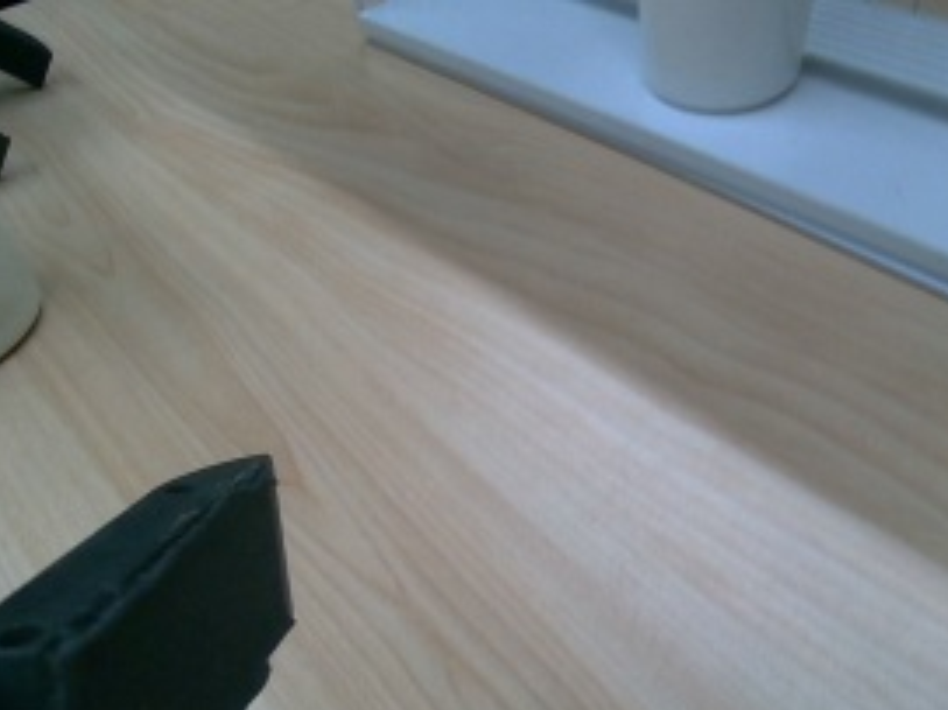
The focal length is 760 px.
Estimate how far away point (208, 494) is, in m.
0.073
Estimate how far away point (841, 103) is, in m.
0.299
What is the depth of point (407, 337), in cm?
25.3
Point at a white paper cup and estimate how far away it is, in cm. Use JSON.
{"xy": [725, 43], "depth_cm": 27.5}
